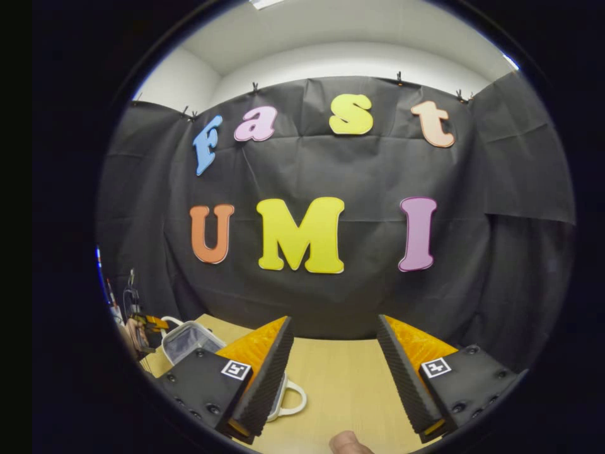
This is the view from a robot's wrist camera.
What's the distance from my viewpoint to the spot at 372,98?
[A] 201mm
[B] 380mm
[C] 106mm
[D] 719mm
[D]
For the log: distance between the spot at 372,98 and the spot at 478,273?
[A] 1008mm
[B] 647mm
[A]
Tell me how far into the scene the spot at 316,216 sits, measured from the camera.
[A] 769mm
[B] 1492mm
[A]
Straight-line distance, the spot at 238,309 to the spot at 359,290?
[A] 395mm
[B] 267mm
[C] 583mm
[C]
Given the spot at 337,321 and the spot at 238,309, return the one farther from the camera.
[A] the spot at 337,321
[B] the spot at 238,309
[B]
